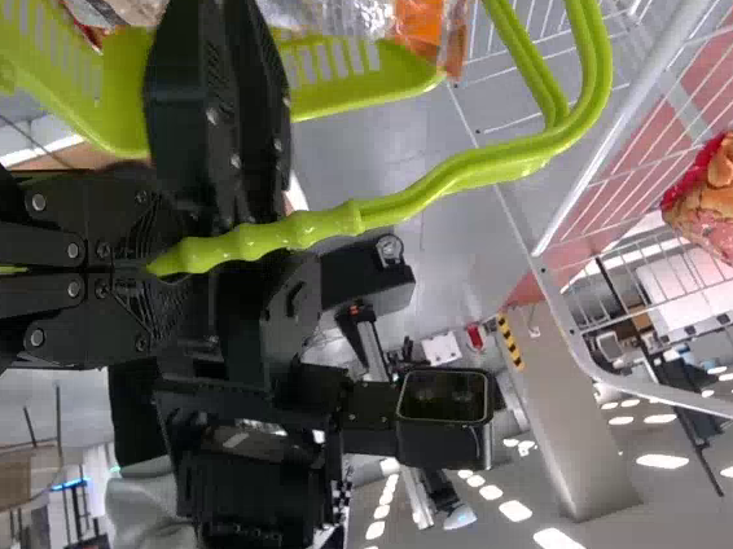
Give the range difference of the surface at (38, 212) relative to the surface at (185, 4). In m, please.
Approx. -0.033 m.
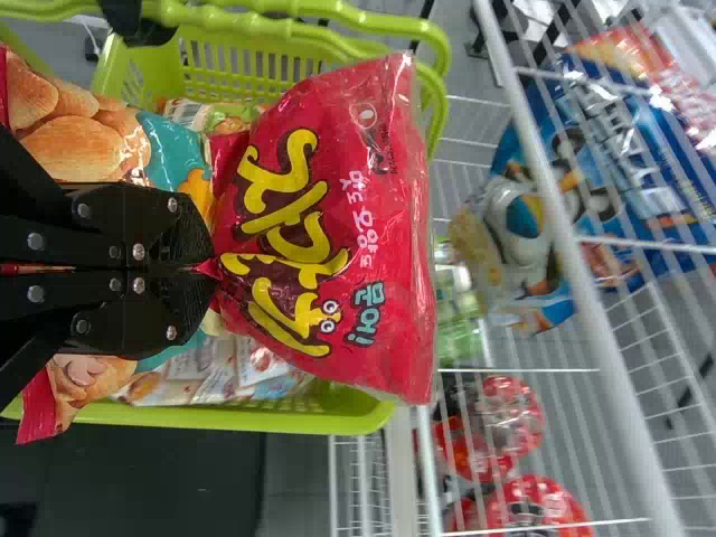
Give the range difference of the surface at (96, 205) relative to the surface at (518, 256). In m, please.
Approx. -0.381 m.
